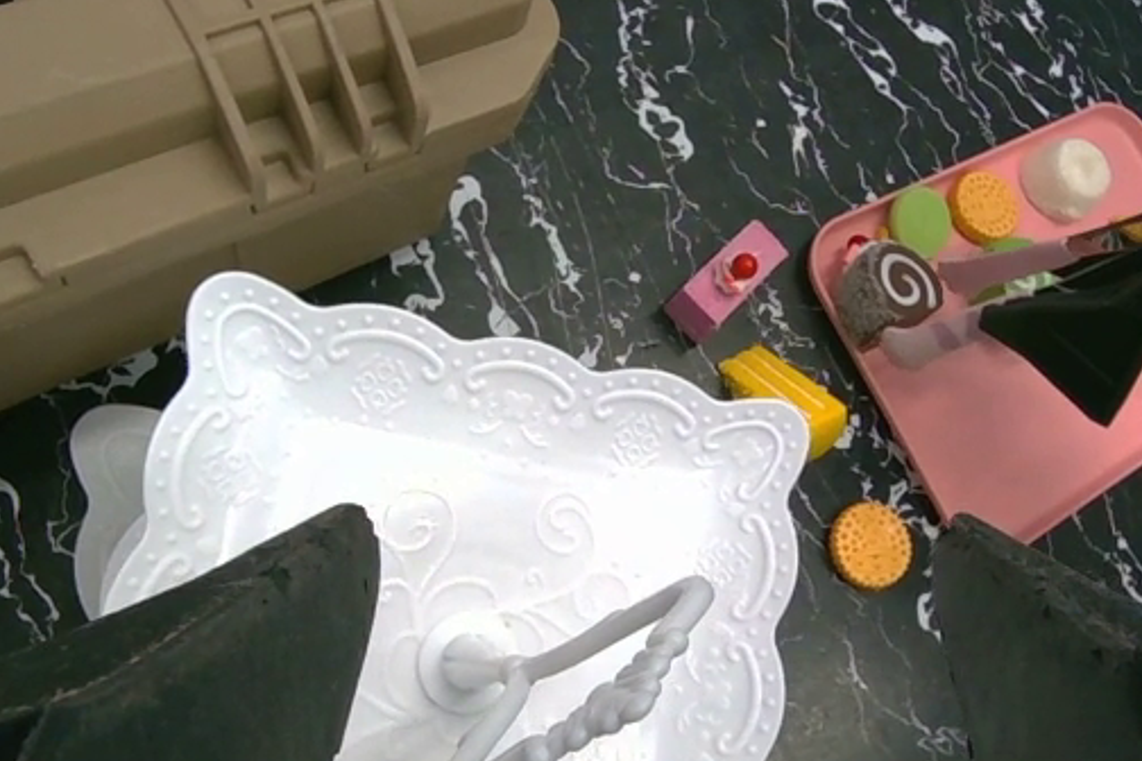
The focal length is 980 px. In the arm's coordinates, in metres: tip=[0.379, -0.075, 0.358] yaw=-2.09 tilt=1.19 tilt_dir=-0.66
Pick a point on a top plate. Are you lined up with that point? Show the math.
Top plate: pixel (560, 485)
Where the gripper would land, going straight down: (533, 581)
Error right in the picture: about 0.005 m
Error up in the picture: about 0.021 m
Picture right, in the arm's axes = (cos(yaw), sin(yaw)) = (cos(-2.09), sin(-2.09)) = (-0.496, -0.868)
Picture up, in the arm's axes = (-sin(yaw), cos(yaw)) = (0.868, -0.496)
Move = error right * picture right + error up * picture up = 0.005 * (-0.496, -0.868) + 0.021 * (0.868, -0.496) = (0.016, -0.015) m
Goal = tip + move = (0.379, -0.075) + (0.016, -0.015) = (0.395, -0.090) m
Distance to move = sqrt(0.016^2 + (-0.015)^2) = 0.022 m
Lined up (within 0.02 m)? 0.022 >= 0.02, so no
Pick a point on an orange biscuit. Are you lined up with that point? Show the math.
Orange biscuit: pixel (866, 531)
Where the gripper would land, going straight down: (533, 581)
Error right in the picture: about 0.235 m
Error up in the picture: about 0.062 m
Picture right, in the arm's axes = (cos(yaw), sin(yaw)) = (cos(-2.09), sin(-2.09)) = (-0.496, -0.868)
Picture up, in the arm's axes = (-sin(yaw), cos(yaw)) = (0.868, -0.496)
Move = error right * picture right + error up * picture up = 0.235 * (-0.496, -0.868) + 0.062 * (0.868, -0.496) = (-0.063, -0.235) m
Goal = tip + move = (0.379, -0.075) + (-0.063, -0.235) = (0.316, -0.310) m
Distance to move = sqrt((-0.063)^2 + (-0.235)^2) = 0.243 m
Lined up (within 0.02 m)? 0.243 >= 0.02, so no
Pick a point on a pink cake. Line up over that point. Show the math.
Pink cake: pixel (714, 293)
Where the gripper would land, going straight down: (533, 581)
Error right in the picture: about 0.137 m
Error up in the picture: about 0.179 m
Picture right, in the arm's axes = (cos(yaw), sin(yaw)) = (cos(-2.09), sin(-2.09)) = (-0.496, -0.868)
Picture up, in the arm's axes = (-sin(yaw), cos(yaw)) = (0.868, -0.496)
Move = error right * picture right + error up * picture up = 0.137 * (-0.496, -0.868) + 0.179 * (0.868, -0.496) = (0.087, -0.208) m
Goal = tip + move = (0.379, -0.075) + (0.087, -0.208) = (0.466, -0.283) m
Distance to move = sqrt(0.087^2 + (-0.208)^2) = 0.225 m
Lined up to begin with (within 0.02 m)? 0.225 >= 0.02, so no
